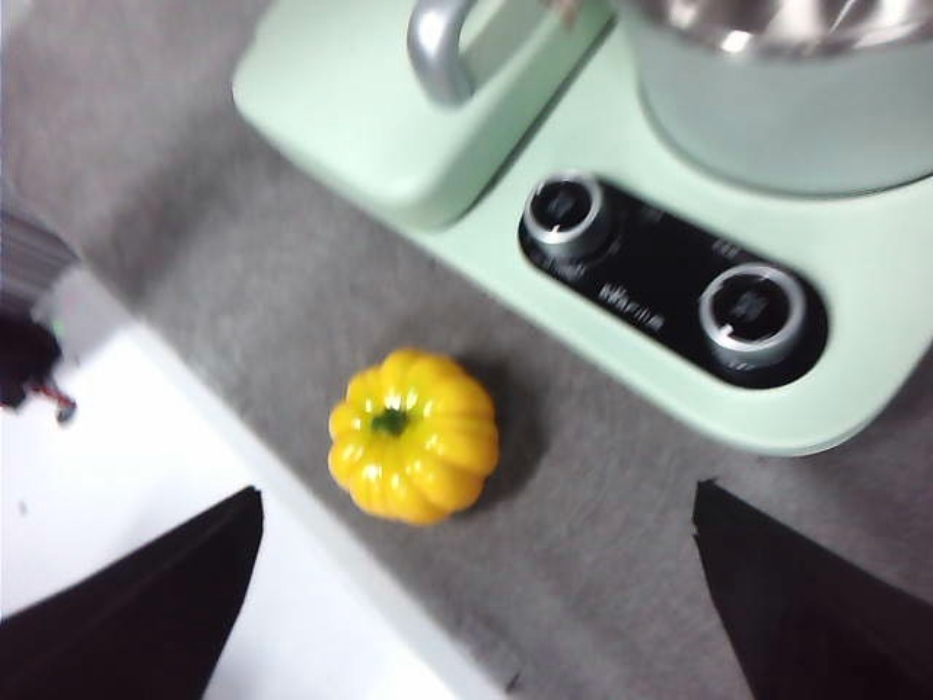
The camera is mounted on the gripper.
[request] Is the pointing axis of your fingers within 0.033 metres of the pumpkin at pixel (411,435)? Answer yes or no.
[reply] No.
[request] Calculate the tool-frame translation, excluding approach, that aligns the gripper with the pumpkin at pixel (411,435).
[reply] Left: 0.030 metres, then down: 0.070 metres.
